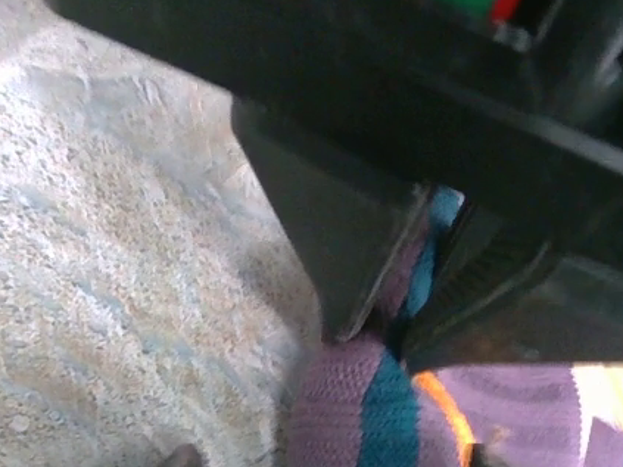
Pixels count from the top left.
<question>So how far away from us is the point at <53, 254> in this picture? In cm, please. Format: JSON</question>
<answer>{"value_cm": 9.6}</answer>
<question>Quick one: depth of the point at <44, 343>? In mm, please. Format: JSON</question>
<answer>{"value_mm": 90}</answer>
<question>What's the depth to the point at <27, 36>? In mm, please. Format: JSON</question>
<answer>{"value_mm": 106}</answer>
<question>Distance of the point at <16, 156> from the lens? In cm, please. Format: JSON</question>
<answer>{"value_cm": 9.7}</answer>
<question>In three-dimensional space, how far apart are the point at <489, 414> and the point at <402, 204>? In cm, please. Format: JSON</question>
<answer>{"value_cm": 10.9}</answer>
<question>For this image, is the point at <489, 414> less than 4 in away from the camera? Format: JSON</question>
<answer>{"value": false}</answer>
